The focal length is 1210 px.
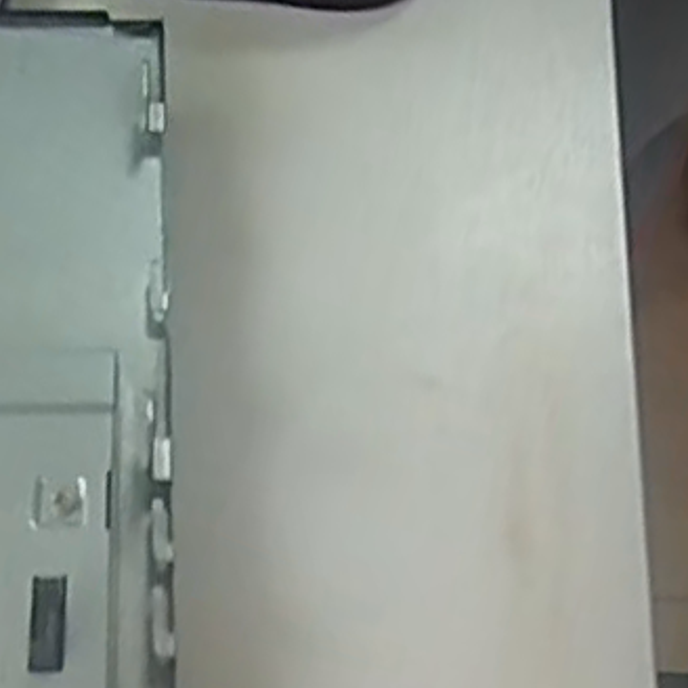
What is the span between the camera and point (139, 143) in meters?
0.335

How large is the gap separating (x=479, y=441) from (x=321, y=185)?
0.317 ft

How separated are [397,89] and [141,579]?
0.182 metres

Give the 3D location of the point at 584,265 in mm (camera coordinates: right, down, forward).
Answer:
(64, -21, 338)

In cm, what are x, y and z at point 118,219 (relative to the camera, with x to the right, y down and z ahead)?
(-6.0, -3.3, 31.9)

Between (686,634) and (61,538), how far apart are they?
0.954 metres

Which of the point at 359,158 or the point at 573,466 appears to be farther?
the point at 359,158

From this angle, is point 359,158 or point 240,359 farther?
point 359,158

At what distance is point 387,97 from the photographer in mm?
374

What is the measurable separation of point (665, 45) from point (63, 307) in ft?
2.649

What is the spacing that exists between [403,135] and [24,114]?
0.369ft

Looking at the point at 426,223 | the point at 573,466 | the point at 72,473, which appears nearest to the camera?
the point at 72,473

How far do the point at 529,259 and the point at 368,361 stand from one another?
55 millimetres

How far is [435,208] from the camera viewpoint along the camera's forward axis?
350 millimetres

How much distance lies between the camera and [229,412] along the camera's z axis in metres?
0.311

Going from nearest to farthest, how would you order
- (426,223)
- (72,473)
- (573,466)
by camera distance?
(72,473)
(573,466)
(426,223)

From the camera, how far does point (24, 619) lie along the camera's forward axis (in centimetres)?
23.8

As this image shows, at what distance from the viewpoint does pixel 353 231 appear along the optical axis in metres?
0.347

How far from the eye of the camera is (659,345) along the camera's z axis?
1.263 m

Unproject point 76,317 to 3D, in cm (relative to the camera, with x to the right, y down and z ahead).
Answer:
(-6.6, -0.6, 29.5)

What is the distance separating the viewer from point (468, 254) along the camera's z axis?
342mm

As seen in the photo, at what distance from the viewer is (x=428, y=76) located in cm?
37.5
